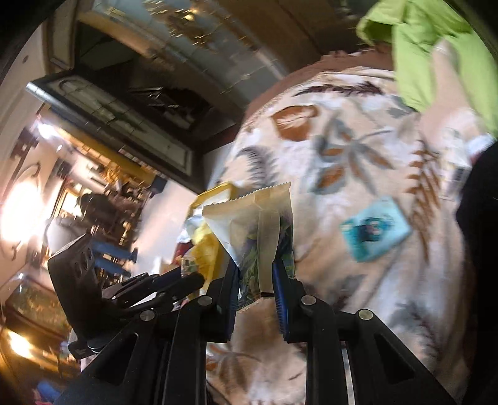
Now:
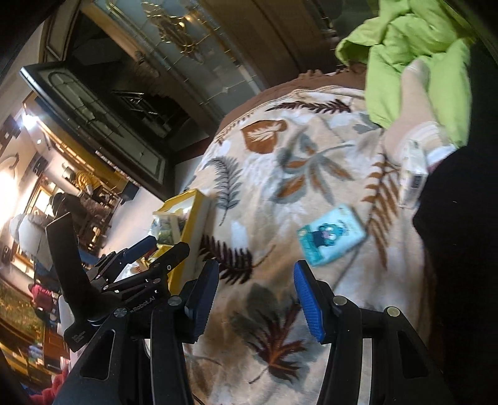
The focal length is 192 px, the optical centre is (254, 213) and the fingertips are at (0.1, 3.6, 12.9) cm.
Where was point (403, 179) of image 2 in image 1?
[445, 170]
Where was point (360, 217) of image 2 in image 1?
[404, 211]
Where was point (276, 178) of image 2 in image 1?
[314, 168]
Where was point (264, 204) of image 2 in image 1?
[304, 196]
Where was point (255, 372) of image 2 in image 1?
[296, 369]
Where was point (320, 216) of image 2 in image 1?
[364, 208]
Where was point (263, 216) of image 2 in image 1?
[304, 209]
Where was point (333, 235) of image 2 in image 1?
[378, 230]
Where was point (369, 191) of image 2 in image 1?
[411, 181]
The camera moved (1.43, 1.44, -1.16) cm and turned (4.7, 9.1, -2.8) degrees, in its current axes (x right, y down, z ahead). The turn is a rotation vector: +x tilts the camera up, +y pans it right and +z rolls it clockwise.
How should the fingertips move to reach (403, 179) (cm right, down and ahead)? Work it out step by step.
In image 1: (445, 170)
Lens distortion: too large to triangulate
Depth ~ 17.0 cm
Right of the camera ~ 17.3 cm
Down from the camera ~ -3.9 cm
From the fingertips = (right, down, depth) - fingertips = (17.3, -3.9, 17.0) - (0.1, 3.6, 12.9) = (17.2, -7.5, 4.1) cm
Between the fingers? no
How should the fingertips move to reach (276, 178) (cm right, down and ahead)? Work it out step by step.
In image 1: (314, 168)
Lens distortion: too large to triangulate
Depth ~ 31.8 cm
Right of the camera = (x - centre x) * depth / focal length = (276 - 254) * 31.8 / 192 = 3.6 cm
Down from the camera = (y - centre y) * depth / focal length = (178 - 213) * 31.8 / 192 = -5.8 cm
From the fingertips = (right, down, depth) - fingertips = (3.6, -5.8, 31.8) - (0.1, 3.6, 12.9) = (3.5, -9.4, 18.9) cm
Between the fingers? no
